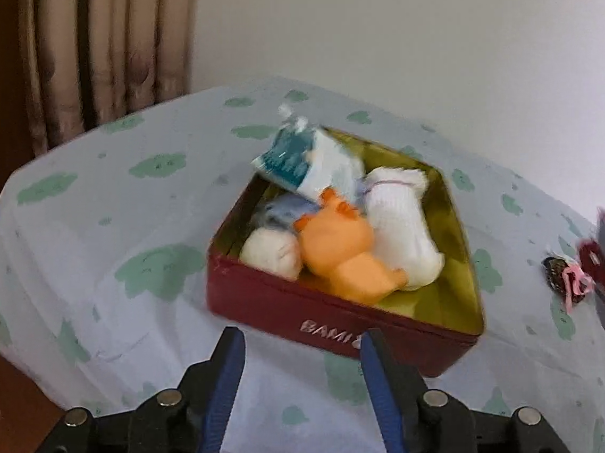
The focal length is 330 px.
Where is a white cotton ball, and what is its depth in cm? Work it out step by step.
Location: (273, 251)
Edge pixels: (246, 240), (301, 260)
Size in pixels = √((301 − 246)² + (260 − 240)²) = 59 px
Actual size ≈ 3.9 cm
Depth = focal length × actual size / size in pixels = 330 × 3.9 / 59 = 21.8 cm
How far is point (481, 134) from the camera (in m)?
0.560
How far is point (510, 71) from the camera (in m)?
0.468
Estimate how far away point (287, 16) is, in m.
0.582
